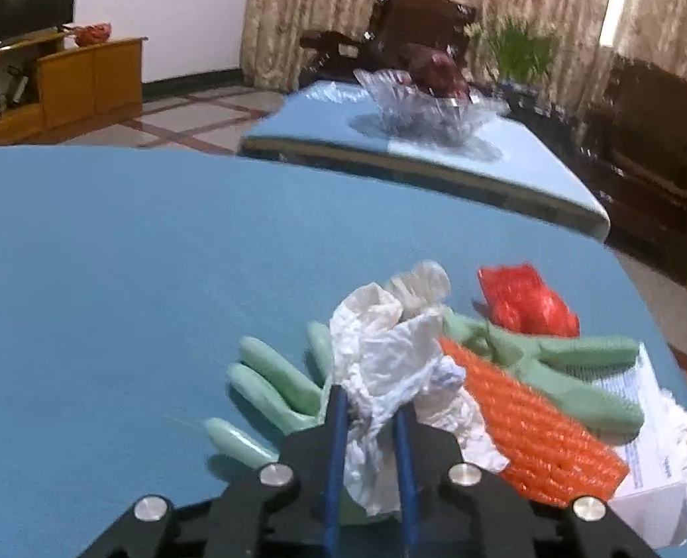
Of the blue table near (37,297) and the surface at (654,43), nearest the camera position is the blue table near (37,297).
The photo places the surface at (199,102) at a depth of 288.4 cm.
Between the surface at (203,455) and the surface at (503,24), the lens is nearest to the surface at (203,455).
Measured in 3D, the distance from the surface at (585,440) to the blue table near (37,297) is 35.0 cm.
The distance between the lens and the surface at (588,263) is 38.3 cm.
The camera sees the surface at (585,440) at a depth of 13.6 cm.
